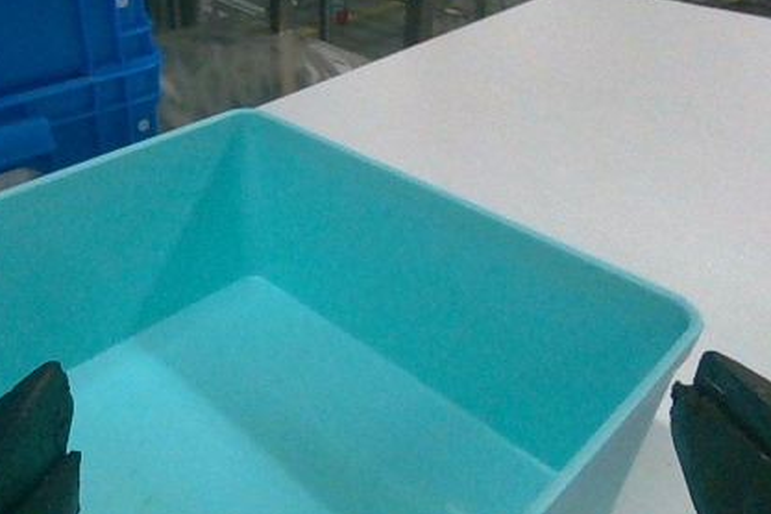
fingertips to the blue box at (320, 372): 10.3in.
